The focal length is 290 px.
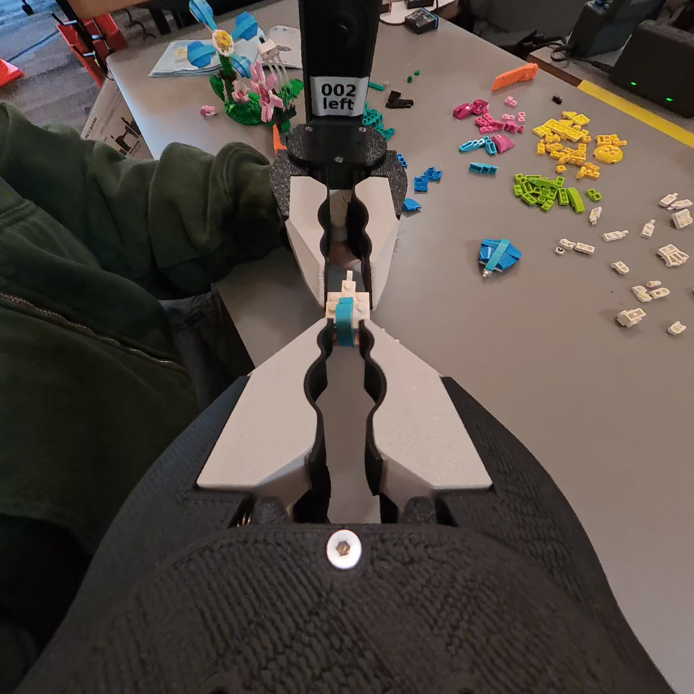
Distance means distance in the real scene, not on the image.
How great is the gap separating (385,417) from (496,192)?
377 mm

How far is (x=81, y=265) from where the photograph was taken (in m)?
0.248

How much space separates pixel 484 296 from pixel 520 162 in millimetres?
213

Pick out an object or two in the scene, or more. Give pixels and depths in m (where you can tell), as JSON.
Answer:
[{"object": "orange brick separator", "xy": [516, 75], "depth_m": 0.428}, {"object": "dark green sleeve", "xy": [168, 210], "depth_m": 0.277}, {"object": "teal plate", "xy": [345, 322], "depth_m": 0.149}, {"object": "brick flower model", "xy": [244, 86]}, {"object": "grey bench", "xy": [539, 387], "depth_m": 0.250}, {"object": "booklet", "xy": [176, 63], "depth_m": 0.541}]

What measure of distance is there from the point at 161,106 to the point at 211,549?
0.688 meters

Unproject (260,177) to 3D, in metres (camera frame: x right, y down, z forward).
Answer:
(-0.078, -0.151, 0.260)

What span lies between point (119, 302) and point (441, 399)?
12.79 inches

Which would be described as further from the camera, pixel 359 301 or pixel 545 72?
pixel 545 72

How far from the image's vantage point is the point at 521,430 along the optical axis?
23.7 cm

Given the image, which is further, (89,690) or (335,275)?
(335,275)

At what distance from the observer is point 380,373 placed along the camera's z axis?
9.8 centimetres

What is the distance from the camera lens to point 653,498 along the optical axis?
211 millimetres

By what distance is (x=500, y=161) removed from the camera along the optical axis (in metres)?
0.371

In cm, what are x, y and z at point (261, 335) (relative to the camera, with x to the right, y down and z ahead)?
(-8.6, -1.2, 29.3)

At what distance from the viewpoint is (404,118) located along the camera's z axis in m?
0.425

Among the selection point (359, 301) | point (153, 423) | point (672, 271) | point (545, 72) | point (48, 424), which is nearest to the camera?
point (359, 301)

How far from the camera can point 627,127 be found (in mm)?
380

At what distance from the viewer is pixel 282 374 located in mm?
97
